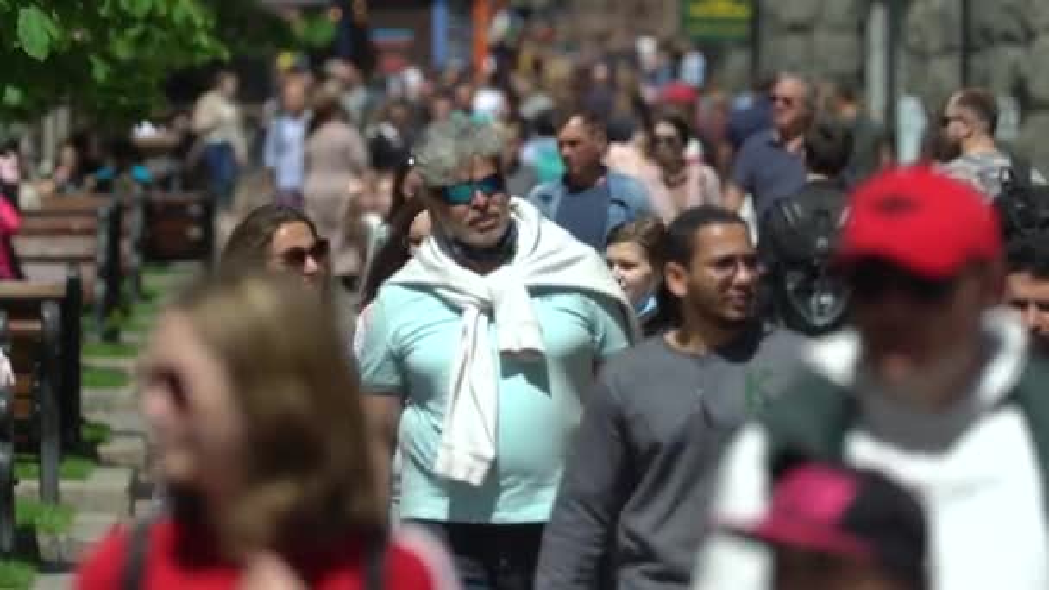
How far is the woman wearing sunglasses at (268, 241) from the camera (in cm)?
1646.2
